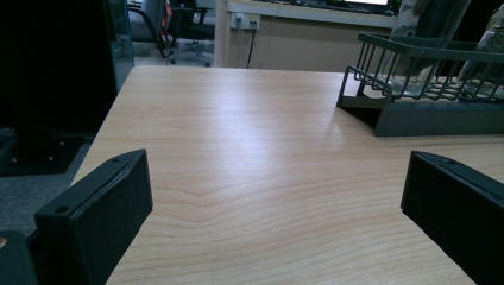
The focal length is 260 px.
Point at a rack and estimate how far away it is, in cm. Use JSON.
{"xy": [414, 101], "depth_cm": 30.3}
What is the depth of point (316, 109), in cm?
36.1
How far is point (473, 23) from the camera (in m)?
1.157
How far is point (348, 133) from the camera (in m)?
0.307
